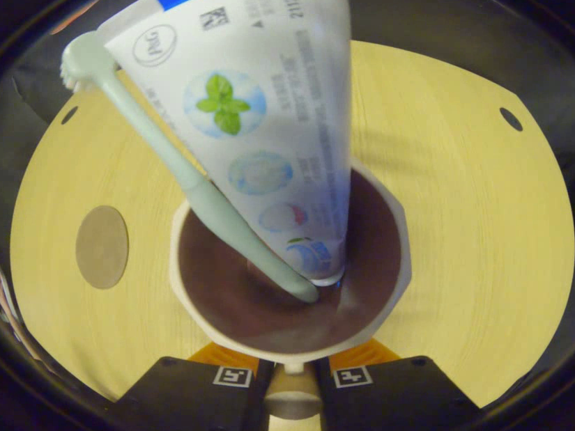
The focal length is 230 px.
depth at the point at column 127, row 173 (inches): 7
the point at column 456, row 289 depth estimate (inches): 6
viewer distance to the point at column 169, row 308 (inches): 6
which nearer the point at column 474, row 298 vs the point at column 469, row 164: point at column 474, row 298
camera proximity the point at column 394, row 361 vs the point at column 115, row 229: point at column 394, row 361
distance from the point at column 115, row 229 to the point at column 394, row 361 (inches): 10
